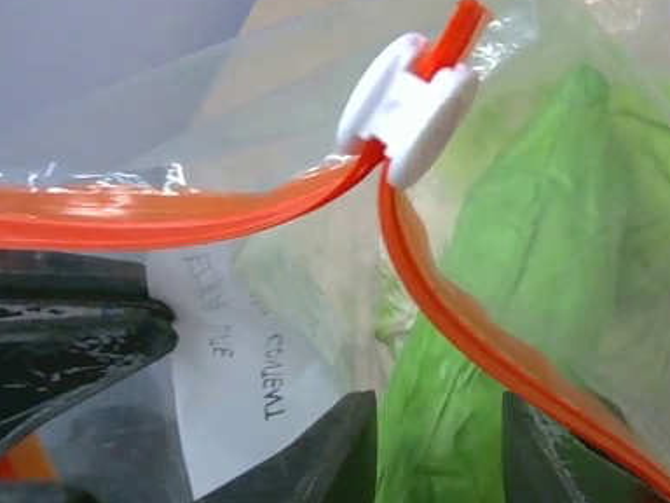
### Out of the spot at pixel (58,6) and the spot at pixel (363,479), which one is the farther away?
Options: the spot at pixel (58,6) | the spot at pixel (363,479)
the spot at pixel (58,6)

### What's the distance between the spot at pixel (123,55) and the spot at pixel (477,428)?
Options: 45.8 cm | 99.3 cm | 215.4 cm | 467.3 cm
45.8 cm

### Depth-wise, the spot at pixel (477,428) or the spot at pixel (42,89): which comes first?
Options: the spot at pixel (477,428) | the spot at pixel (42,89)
the spot at pixel (477,428)

